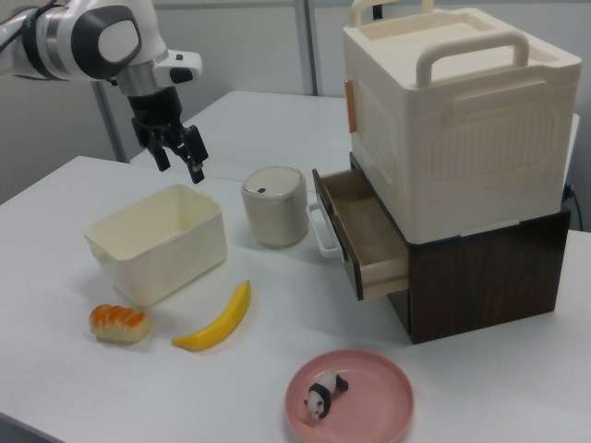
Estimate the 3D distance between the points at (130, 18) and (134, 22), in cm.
1.1
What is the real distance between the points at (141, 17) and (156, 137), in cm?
20.4
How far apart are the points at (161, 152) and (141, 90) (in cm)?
16.5
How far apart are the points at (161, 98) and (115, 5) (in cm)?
15.2
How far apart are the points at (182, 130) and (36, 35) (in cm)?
24.1
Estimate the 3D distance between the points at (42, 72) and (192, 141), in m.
0.235
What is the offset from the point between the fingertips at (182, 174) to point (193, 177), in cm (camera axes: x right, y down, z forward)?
2.7, 0.8, -4.3
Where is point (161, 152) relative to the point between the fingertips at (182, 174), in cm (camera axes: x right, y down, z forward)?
-3.9, -3.9, 0.7
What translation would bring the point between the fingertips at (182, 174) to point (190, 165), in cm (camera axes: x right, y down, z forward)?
2.6, -1.0, -6.2
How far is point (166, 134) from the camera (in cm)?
90.5
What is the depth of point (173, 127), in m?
0.887
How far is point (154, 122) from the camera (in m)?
0.872
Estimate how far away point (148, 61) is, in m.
0.814
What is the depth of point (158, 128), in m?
0.913
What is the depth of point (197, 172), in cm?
92.5
